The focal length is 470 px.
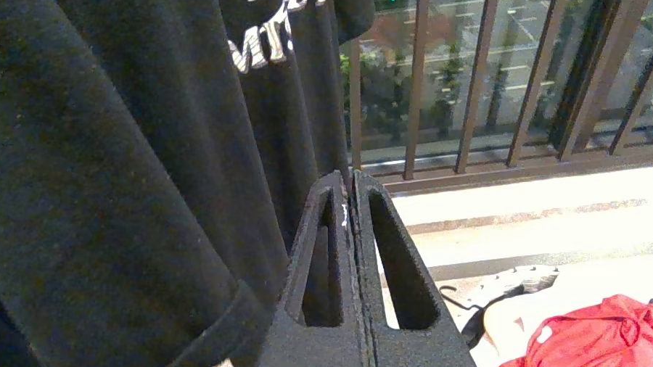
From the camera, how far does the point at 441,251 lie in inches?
49.08

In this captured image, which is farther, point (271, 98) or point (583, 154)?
point (583, 154)

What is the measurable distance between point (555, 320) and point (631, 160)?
0.557 m

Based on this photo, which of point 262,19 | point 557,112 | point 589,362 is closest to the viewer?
point 262,19

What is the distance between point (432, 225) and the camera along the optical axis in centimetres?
113.2

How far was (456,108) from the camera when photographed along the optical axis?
107.8 centimetres

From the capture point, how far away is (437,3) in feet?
2.947

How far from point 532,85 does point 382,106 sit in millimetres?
323

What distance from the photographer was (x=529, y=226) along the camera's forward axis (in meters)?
1.225

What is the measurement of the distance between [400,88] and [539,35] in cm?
29.0

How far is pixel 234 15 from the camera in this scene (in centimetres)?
28.0

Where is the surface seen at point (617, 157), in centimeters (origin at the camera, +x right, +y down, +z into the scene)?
(69.9, -6.1, 116.8)

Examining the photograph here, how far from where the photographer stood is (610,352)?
76.0 centimetres

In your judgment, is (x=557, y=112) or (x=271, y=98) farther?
(x=557, y=112)

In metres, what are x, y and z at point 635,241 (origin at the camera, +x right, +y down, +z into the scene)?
(0.815, 0.154, 1.274)

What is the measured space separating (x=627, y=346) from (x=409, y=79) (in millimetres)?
620

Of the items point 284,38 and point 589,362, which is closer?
point 284,38

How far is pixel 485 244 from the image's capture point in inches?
48.98

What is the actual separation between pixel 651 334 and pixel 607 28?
23.03 inches

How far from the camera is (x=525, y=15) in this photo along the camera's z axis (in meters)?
0.941

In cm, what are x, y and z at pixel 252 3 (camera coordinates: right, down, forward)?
(-4.5, -10.7, 28.4)

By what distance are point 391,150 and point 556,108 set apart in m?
0.395

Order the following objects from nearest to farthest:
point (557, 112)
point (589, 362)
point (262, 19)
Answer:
point (262, 19) < point (589, 362) < point (557, 112)
